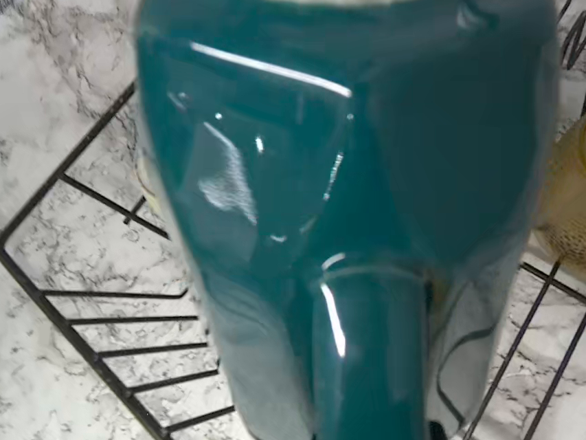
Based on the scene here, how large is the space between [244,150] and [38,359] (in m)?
0.398

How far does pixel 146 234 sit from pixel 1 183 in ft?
0.608

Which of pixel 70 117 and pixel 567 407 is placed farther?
pixel 70 117

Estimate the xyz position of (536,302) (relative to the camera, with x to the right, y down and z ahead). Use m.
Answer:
(0.151, 0.047, 0.266)

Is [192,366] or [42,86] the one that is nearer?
[192,366]

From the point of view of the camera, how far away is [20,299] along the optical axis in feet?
1.425

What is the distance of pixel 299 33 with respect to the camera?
0.064 metres

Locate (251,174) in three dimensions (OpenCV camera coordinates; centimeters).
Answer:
(-0.5, -0.6, 6.7)

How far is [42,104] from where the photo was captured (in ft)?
1.730

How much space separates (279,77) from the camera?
0.064m

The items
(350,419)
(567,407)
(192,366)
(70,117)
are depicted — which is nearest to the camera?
(350,419)

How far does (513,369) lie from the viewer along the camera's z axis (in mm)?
264

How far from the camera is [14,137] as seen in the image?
52.3cm

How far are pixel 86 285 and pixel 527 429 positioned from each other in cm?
34.6

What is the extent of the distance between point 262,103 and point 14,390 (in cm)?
41.5

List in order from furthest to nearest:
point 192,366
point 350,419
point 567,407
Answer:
point 192,366 → point 567,407 → point 350,419

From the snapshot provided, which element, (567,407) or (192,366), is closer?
(567,407)

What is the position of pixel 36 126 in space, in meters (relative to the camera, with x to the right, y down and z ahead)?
(-0.252, -0.090, 0.517)

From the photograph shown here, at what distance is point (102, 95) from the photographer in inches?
19.80

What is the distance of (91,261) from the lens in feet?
1.386

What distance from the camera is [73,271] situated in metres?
0.426

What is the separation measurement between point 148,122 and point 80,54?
0.528 m

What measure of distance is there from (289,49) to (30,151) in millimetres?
509
